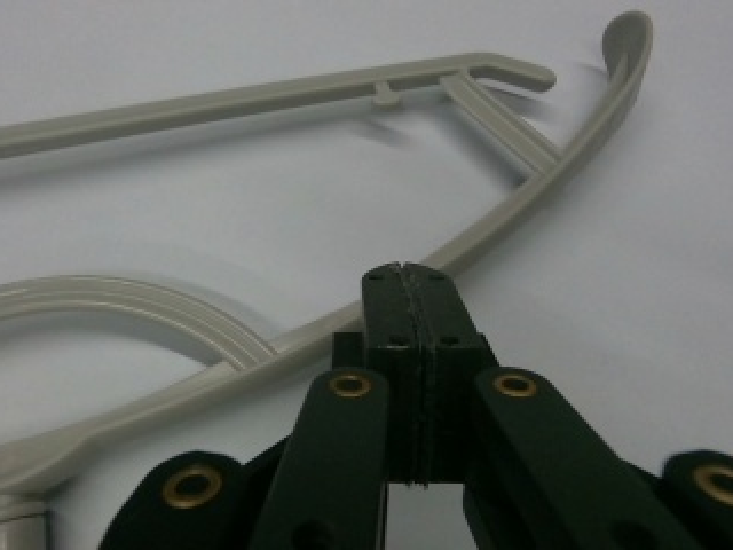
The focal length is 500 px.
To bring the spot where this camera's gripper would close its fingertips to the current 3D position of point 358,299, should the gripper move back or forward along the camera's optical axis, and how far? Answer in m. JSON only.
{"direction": "forward", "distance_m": 0.026}

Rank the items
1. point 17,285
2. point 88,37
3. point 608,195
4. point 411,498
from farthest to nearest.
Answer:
1. point 88,37
2. point 608,195
3. point 17,285
4. point 411,498

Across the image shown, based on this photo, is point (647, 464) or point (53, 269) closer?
point (647, 464)

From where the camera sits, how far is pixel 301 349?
0.111m

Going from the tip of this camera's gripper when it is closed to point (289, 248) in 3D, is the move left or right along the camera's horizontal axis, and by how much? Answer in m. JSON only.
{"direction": "left", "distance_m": 0.030}

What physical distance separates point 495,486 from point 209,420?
0.078 meters

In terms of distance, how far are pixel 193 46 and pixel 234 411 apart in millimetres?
142

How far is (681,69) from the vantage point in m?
0.189

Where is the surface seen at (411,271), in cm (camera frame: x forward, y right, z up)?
(10.2, 0.9, 0.1)

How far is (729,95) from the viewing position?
0.597 ft

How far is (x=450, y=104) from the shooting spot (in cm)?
17.6

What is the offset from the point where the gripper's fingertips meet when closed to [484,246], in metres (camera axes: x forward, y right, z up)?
(0.029, 0.026, 0.015)

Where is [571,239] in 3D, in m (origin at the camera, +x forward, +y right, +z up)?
(0.149, 0.061, 0.011)

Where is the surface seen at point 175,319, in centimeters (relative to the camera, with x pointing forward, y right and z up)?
(13.2, -5.1, -1.2)

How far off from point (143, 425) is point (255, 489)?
6.8 centimetres

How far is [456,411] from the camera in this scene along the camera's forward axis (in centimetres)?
7.7

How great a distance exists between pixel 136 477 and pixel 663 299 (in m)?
0.145

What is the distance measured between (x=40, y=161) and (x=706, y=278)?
0.682 ft

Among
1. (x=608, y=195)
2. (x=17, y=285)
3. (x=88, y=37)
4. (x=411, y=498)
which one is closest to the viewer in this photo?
(x=411, y=498)

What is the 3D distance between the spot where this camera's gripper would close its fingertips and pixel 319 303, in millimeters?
32

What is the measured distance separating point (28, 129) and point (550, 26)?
197 millimetres

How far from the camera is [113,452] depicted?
11.7 centimetres

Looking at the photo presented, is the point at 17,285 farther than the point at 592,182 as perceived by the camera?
No

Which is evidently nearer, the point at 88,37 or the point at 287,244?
the point at 287,244

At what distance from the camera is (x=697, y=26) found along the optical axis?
0.665 feet

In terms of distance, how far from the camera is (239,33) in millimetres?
193

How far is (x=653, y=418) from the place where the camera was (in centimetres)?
12.4
